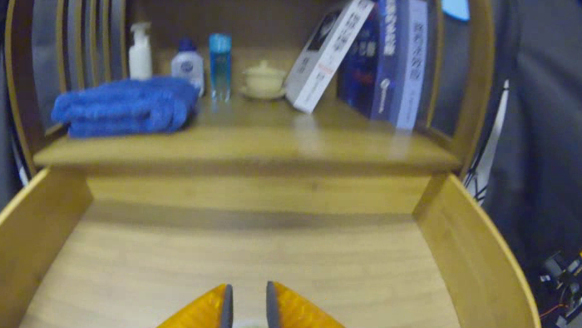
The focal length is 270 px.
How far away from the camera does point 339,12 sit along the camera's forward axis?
0.395m

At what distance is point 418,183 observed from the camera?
35.8 cm

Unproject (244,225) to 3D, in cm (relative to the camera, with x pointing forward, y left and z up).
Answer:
(34.2, 6.0, -9.1)

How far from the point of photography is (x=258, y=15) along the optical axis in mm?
490

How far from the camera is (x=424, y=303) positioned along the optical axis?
9.75 inches

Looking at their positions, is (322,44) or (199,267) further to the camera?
(322,44)

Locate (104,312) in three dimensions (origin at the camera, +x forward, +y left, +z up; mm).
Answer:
(183, 180, -168)

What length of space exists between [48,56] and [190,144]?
0.552m

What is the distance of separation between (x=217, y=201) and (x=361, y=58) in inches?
14.48

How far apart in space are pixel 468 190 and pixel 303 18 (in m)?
1.169

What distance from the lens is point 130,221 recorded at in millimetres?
312

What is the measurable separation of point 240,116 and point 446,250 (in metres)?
0.360

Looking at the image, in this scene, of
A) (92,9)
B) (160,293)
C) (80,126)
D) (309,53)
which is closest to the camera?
(160,293)

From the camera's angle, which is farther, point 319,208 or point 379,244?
point 319,208

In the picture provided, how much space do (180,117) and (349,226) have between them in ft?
0.896

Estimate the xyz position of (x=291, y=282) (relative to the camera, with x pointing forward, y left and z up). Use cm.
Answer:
(26.7, -0.4, -14.4)

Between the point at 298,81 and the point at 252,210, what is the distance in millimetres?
269

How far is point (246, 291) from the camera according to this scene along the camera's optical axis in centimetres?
24.8

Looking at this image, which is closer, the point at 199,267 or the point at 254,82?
the point at 199,267

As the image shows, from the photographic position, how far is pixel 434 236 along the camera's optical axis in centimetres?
32.6

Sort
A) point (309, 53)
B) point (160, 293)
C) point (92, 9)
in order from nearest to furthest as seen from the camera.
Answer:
point (160, 293), point (92, 9), point (309, 53)

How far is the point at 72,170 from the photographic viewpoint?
27.8cm

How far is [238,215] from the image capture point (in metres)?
0.356
